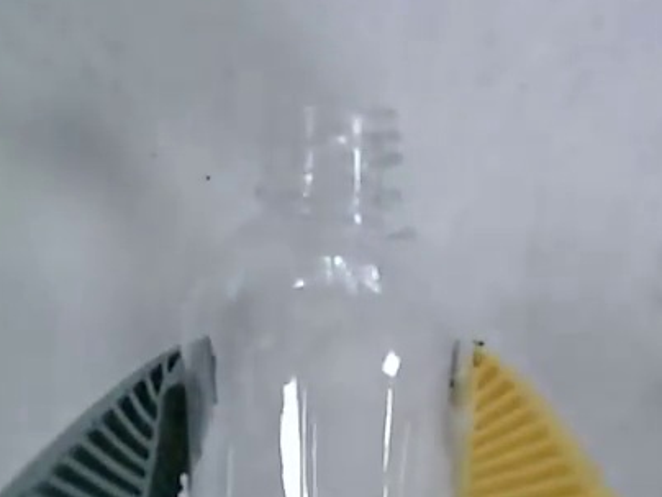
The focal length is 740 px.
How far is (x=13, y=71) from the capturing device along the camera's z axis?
150 millimetres

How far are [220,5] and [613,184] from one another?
9.4cm

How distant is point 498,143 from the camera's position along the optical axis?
0.538 ft

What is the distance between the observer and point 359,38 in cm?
15.8

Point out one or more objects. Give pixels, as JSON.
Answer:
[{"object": "clear bottle", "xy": [323, 399]}]

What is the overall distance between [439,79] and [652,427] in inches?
3.70

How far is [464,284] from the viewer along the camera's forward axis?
6.55 inches

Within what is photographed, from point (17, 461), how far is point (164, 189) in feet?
0.22

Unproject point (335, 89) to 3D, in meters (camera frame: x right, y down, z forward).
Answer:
(0.001, -0.034, 0.158)

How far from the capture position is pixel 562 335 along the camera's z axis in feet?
0.56

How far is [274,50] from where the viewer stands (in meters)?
0.16

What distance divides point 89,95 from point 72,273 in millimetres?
37

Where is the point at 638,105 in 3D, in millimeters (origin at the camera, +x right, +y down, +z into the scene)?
(67, -31, 167)

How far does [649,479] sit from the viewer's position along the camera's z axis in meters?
0.18

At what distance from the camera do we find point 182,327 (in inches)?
6.27
